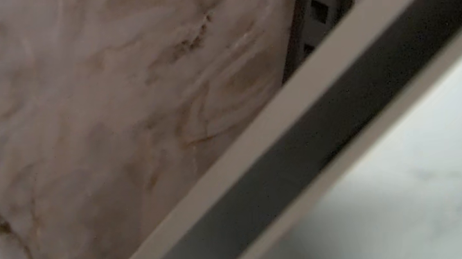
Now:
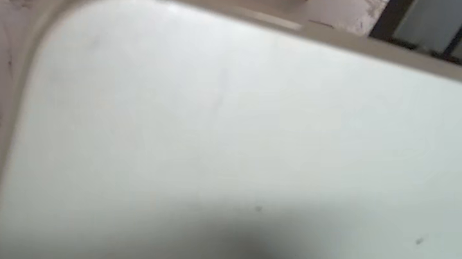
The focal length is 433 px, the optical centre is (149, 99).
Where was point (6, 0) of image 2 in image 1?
out of view
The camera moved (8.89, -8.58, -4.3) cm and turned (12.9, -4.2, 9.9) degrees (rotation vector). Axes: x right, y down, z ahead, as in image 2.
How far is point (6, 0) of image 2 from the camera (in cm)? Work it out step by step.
Match in image 1: out of view, so can't triangulate
Estimated depth ≈ 21.9 cm
